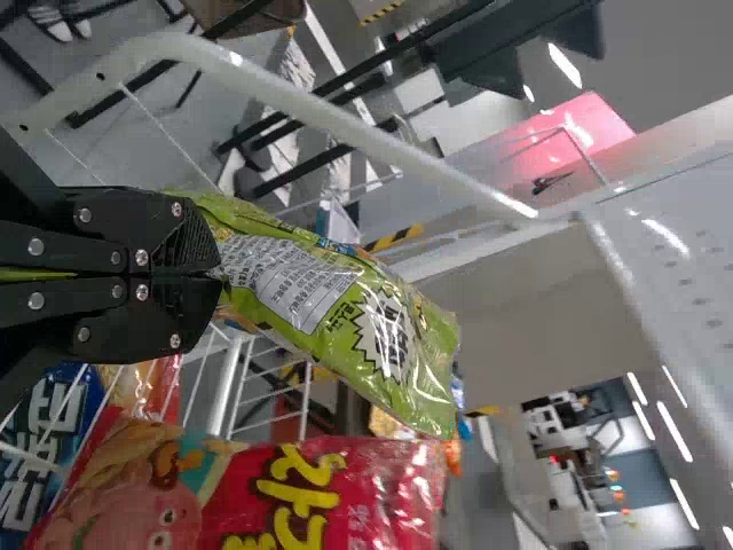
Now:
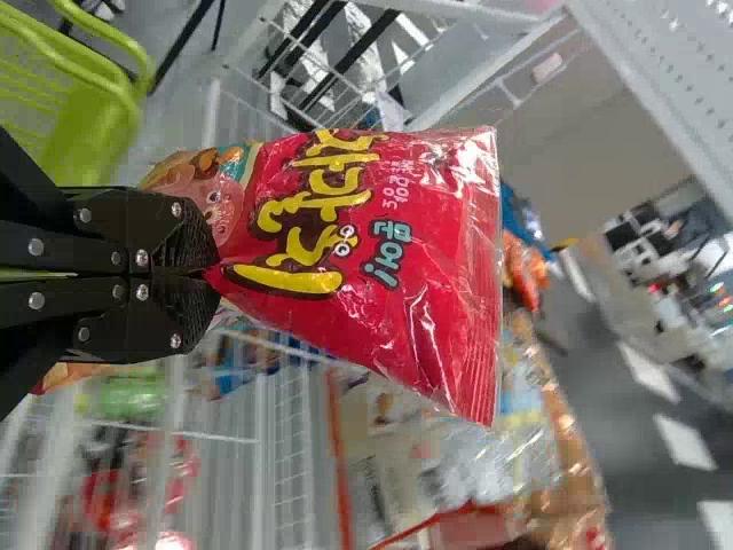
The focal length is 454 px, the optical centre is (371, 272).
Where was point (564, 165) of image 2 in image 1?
[500, 333]
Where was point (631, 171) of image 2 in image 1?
[563, 357]
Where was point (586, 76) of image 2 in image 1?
[540, 254]
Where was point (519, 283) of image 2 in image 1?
hidden
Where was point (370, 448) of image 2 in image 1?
out of view
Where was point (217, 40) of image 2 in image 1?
[183, 101]
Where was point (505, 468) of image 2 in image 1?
out of view
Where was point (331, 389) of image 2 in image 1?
out of view
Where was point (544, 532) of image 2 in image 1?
out of view
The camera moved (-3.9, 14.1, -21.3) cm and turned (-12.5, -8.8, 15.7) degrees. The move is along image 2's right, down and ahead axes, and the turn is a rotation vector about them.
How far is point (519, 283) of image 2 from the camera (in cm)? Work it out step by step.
Match in image 1: hidden, so can't triangulate
Depth by eye ~ 141.3 cm
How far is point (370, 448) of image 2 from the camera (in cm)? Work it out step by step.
Match in image 1: out of view, so can't triangulate
Depth by eye ~ 35.9 cm
